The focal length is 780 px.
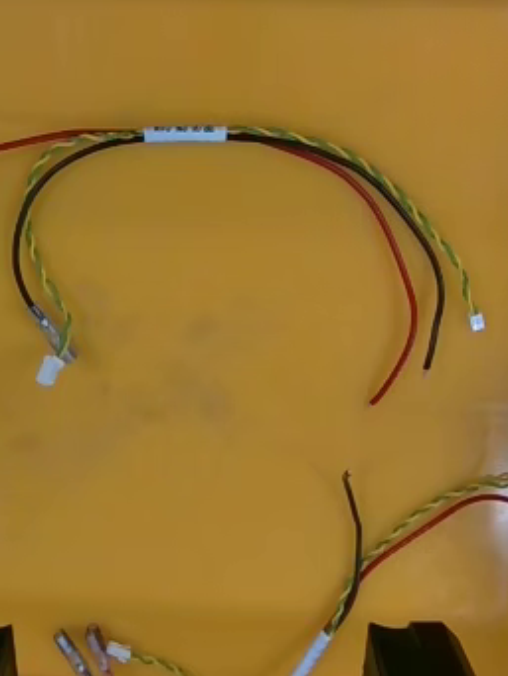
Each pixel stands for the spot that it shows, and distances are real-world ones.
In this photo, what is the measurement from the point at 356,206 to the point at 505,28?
63 mm

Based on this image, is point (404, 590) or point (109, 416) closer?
point (109, 416)

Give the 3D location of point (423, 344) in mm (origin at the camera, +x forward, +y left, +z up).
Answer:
(254, -54, -2)

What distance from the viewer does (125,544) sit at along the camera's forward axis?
285 millimetres

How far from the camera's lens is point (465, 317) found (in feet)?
0.821

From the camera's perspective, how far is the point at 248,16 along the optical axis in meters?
0.207

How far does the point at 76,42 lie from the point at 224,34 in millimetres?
41

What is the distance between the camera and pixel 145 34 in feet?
0.681

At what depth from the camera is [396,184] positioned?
0.230m

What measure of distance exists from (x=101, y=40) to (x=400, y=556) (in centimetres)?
20.3

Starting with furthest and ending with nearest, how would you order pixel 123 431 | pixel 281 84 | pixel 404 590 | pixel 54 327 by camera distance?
1. pixel 404 590
2. pixel 123 431
3. pixel 54 327
4. pixel 281 84

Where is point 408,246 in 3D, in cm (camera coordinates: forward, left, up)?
(23.9, -4.6, 2.8)

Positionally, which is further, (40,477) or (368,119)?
(40,477)

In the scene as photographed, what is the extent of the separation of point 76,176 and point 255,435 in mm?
105

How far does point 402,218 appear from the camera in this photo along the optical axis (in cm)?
23.5

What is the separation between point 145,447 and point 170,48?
132mm

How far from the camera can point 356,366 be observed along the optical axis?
257 mm

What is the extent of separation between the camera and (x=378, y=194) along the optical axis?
0.231 metres

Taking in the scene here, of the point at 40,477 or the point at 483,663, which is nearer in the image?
the point at 40,477

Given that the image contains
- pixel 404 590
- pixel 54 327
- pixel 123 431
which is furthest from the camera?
pixel 404 590

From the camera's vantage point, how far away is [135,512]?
0.279 meters

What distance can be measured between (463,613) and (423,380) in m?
0.101

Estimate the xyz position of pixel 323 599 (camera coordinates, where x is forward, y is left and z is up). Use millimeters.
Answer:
(299, -25, -96)
